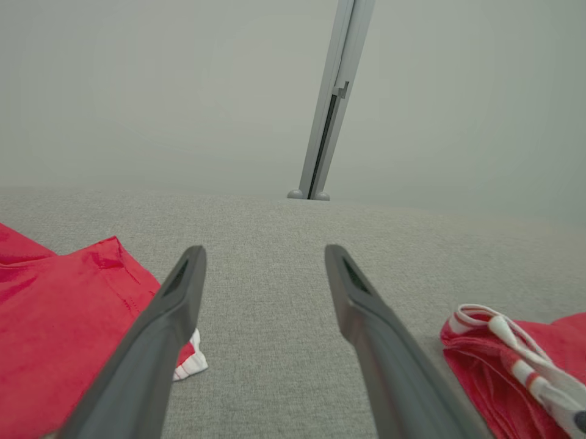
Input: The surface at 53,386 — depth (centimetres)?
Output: It's about 14.2 centimetres away.
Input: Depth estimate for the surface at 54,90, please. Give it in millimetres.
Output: 558 millimetres.
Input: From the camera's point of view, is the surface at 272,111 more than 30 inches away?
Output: No.
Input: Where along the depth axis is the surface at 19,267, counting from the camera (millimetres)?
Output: It's roughly 206 millimetres from the lens.
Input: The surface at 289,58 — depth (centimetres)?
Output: It's about 61.6 centimetres away.
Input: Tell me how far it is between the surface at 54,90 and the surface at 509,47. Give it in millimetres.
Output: I'd say 960 millimetres.
